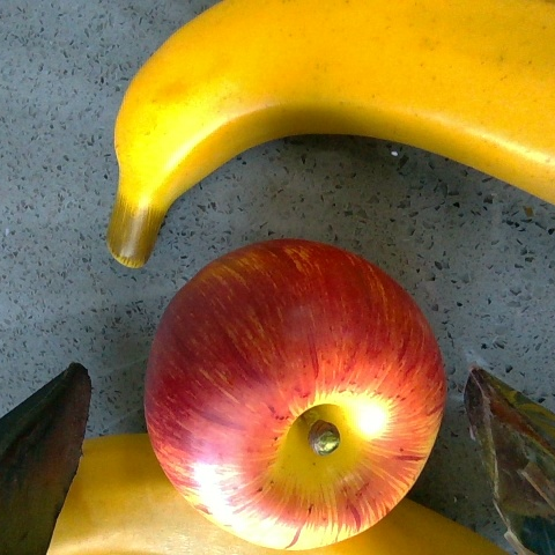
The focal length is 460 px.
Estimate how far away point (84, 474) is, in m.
0.154
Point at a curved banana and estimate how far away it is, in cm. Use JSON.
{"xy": [124, 509], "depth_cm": 14.8}
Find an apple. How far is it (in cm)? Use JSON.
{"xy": [296, 387], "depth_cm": 9.0}
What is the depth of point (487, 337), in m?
0.136
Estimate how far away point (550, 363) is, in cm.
13.0
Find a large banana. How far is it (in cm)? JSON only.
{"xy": [483, 83], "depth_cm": 9.8}
